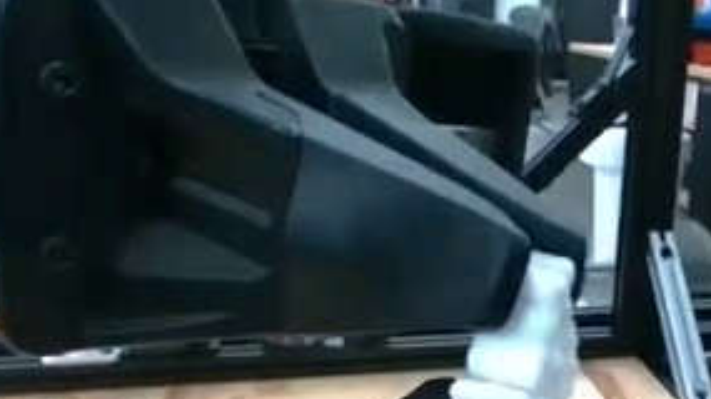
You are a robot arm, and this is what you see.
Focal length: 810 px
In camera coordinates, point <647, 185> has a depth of 59.8 centimeters.
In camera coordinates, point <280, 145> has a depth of 11.0 centimeters.
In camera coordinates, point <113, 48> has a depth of 12.0 centimeters.
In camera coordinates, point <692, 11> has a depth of 56.5 centimeters.
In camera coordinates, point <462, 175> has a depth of 11.2 centimeters.
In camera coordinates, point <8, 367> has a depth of 61.1 centimeters.
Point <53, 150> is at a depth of 12.2 centimeters.
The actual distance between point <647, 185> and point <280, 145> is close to 54.0 centimeters.
